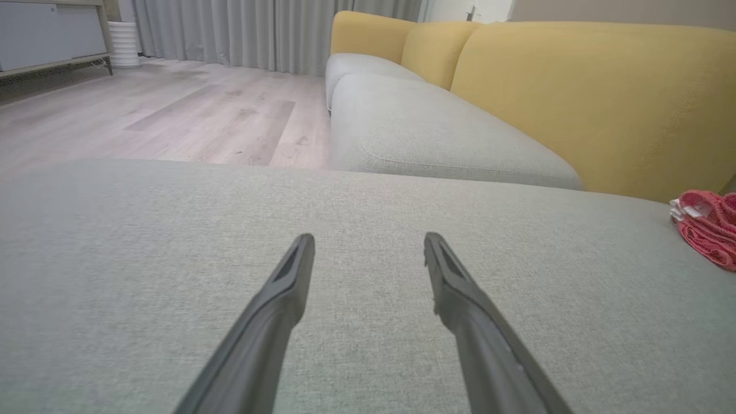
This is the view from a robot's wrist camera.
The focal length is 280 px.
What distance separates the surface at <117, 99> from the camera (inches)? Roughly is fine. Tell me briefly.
The surface at <117, 99> has a depth from the camera of 65 in.
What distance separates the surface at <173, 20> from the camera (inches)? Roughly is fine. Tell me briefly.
The surface at <173, 20> has a depth from the camera of 112 in.
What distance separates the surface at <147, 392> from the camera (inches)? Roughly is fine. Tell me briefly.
The surface at <147, 392> has a depth from the camera of 5 in.
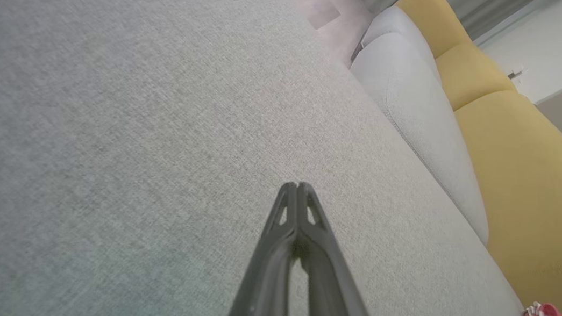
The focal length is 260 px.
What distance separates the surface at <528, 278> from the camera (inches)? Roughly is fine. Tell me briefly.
The surface at <528, 278> has a depth from the camera of 25 in.
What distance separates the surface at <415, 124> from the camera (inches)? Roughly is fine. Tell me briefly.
The surface at <415, 124> has a depth from the camera of 25 in.
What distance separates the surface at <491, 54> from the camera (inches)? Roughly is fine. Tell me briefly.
The surface at <491, 54> has a depth from the camera of 94 in.
